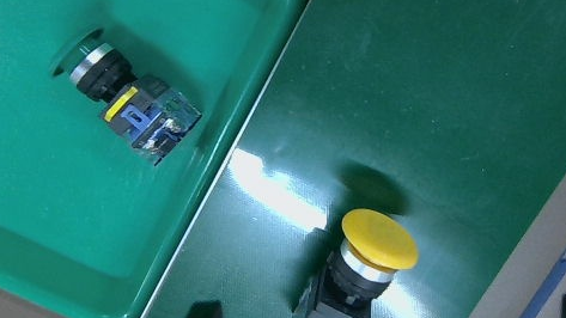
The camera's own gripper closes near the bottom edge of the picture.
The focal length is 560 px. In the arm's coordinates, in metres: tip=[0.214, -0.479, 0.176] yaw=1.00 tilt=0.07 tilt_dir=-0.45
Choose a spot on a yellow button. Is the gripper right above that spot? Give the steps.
Yellow button: at (377, 236)
Where the gripper would land: (369, 185)
Error right in the picture ≈ 0.003 m
Error up in the picture ≈ -0.017 m
Picture right, in the arm's axes = (cos(yaw), sin(yaw)) = (cos(1.00), sin(1.00)) = (0.540, 0.841)
Picture up, in the arm's axes = (-sin(yaw), cos(yaw)) = (-0.841, 0.540)
Move = error right · picture right + error up · picture up = 0.003 · (0.540, 0.841) + (-0.017) · (-0.841, 0.540) = (0.016, -0.007) m
Target = tip + move = (0.214, -0.479) + (0.016, -0.007) = (0.230, -0.486) m
Length of the move = √(0.016² + (-0.007)²) = 0.017 m
Lined up (within 0.02 m)? 0.017 < 0.02, so yes
